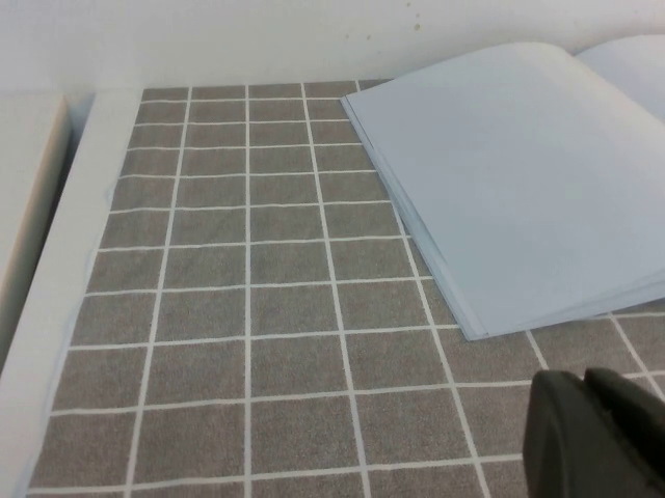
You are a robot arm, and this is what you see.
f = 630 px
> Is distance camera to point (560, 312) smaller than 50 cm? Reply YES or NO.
YES.
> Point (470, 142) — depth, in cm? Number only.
48.1
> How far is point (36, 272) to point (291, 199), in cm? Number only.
17.4
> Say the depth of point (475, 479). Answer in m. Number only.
0.280
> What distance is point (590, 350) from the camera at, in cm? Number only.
33.9
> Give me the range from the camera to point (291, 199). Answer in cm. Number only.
45.3
